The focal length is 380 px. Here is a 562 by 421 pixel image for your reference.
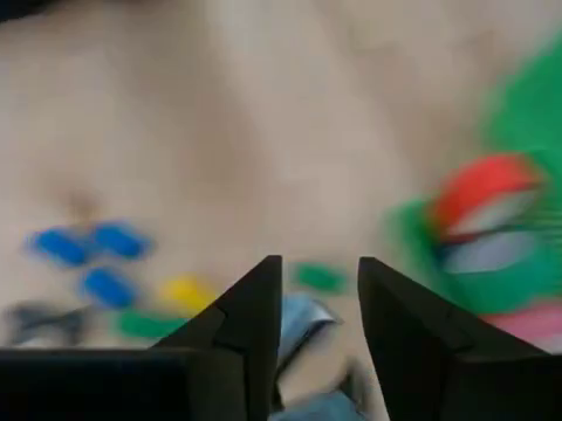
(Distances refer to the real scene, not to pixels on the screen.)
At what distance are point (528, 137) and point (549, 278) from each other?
0.14 metres

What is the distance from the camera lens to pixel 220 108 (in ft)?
1.05

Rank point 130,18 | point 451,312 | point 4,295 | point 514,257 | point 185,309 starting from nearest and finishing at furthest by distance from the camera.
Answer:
point 451,312 → point 514,257 → point 185,309 → point 4,295 → point 130,18

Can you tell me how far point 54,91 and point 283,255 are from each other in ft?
0.81

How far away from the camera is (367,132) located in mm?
311

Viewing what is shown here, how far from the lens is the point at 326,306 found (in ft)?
0.94

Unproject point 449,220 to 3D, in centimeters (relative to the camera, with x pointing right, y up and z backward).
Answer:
(10.6, -0.6, -23.6)

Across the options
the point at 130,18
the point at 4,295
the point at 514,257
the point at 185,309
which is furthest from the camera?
the point at 130,18

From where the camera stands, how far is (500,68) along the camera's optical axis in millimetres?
316

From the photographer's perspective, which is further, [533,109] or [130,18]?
[130,18]

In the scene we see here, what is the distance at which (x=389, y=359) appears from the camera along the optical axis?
0.08 metres

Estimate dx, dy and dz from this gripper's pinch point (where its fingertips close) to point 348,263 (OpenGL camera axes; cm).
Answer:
(3.9, -2.2, -18.3)

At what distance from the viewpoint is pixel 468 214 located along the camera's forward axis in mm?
226

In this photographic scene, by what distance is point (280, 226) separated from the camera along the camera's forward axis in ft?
0.98

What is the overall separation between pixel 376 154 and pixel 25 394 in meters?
0.30

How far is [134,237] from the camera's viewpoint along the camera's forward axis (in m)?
0.29

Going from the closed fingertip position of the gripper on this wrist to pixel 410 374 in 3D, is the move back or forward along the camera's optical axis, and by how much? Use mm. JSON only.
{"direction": "back", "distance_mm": 37}

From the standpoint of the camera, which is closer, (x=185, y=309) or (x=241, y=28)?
(x=185, y=309)

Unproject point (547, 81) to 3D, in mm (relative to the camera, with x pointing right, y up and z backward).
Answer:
(223, 108, -309)

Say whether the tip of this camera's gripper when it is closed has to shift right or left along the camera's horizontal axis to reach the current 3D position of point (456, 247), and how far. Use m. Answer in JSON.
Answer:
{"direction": "right", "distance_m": 0.103}

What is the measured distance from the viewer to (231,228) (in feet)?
0.99

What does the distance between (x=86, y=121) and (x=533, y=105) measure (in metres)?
0.38

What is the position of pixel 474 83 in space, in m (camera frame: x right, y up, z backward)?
(0.164, 0.107, -0.314)

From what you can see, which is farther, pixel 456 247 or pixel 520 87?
pixel 520 87

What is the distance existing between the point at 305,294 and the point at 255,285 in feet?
0.70

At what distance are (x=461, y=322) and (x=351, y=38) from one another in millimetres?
314

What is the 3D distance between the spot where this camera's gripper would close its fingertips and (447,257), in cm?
17.6
